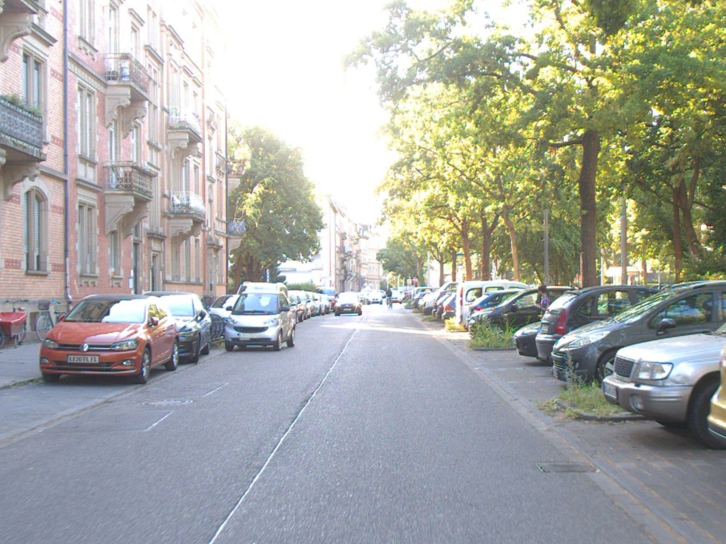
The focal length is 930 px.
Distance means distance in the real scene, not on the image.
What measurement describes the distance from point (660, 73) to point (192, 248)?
32.7 meters

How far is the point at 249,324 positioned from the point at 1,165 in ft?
23.1

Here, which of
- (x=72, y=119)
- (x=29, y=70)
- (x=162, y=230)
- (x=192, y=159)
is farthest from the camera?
(x=192, y=159)

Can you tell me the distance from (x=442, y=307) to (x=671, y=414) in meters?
32.7

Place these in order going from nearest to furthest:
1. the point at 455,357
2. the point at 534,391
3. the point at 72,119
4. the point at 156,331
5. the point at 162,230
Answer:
the point at 534,391, the point at 156,331, the point at 455,357, the point at 72,119, the point at 162,230

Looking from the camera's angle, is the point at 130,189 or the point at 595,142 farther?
the point at 130,189

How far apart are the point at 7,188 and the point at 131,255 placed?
1177cm

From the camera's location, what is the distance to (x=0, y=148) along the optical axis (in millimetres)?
22330

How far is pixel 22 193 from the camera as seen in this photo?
1011 inches

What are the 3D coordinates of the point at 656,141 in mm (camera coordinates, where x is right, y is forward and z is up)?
(10730, 33688, 4537)

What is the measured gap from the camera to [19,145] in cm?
2330

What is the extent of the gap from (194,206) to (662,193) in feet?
66.4

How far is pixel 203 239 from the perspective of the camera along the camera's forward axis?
50704 millimetres

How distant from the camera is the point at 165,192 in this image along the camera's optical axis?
41800mm

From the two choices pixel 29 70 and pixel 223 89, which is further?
pixel 223 89

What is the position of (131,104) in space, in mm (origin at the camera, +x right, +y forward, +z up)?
(-8178, 33627, 5637)

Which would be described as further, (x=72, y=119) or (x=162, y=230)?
(x=162, y=230)

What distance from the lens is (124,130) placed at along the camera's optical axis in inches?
1403

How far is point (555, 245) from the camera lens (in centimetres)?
6104

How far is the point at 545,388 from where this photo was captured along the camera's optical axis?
14.2 meters

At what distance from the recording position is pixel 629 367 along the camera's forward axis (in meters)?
9.32

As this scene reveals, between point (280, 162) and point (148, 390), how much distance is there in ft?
185

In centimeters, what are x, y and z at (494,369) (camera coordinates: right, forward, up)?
(254, 1788, -180)
